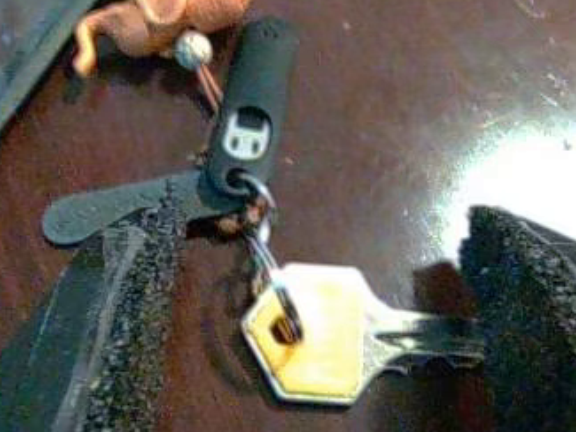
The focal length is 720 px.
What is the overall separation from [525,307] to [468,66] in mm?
75

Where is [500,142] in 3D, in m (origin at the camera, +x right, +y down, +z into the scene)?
(0.040, -0.014, 0.139)

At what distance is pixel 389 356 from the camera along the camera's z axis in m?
0.114

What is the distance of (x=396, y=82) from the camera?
0.473ft

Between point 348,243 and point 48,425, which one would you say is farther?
point 348,243

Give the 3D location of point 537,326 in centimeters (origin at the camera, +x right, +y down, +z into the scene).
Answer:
(2.8, 1.2, 8.3)

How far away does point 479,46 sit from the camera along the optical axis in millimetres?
150

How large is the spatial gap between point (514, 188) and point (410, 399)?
1.72 inches

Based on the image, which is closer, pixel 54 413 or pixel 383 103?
pixel 54 413

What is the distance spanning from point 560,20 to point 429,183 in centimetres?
5.3

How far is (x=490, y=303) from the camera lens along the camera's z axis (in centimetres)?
10.1

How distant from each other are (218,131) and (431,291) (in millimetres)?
45

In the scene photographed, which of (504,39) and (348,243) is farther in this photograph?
(504,39)

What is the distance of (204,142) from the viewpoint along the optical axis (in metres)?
0.137

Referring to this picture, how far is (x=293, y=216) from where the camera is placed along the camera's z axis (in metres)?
0.128

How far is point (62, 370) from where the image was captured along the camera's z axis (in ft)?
0.249

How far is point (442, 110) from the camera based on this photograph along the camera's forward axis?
0.464 feet
